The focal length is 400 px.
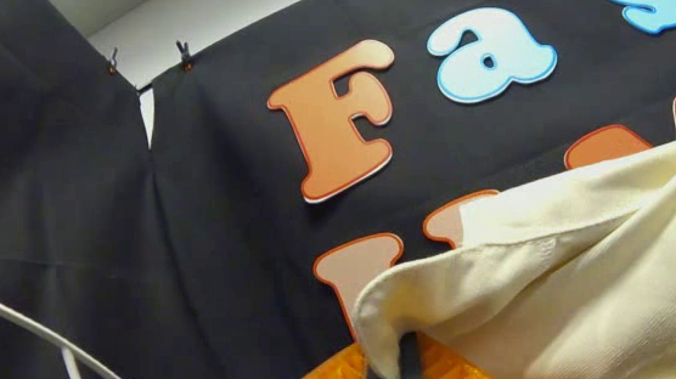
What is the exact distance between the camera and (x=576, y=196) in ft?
0.566

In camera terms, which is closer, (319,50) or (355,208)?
(355,208)

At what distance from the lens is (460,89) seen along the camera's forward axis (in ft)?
2.096

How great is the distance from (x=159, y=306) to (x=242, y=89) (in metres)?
0.561

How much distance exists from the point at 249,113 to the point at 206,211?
0.254 m

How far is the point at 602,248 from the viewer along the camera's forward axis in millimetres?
161

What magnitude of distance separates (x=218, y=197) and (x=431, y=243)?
0.435 meters

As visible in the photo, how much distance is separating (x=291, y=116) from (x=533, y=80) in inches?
18.38

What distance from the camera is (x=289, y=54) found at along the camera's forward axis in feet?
2.784

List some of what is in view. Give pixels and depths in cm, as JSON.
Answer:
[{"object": "cream garment", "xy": [654, 298], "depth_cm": 14.6}]

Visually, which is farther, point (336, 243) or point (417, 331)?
point (336, 243)

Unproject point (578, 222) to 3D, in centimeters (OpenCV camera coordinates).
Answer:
(11.6, 2.1, 16.3)

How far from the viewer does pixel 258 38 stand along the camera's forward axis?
92.0cm

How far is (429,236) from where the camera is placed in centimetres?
57.2

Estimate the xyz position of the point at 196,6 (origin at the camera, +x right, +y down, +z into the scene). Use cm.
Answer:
(-56.2, -76.5, 125.7)

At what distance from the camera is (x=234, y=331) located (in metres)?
0.647

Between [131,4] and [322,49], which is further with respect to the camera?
[131,4]

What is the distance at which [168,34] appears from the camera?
120.8 cm
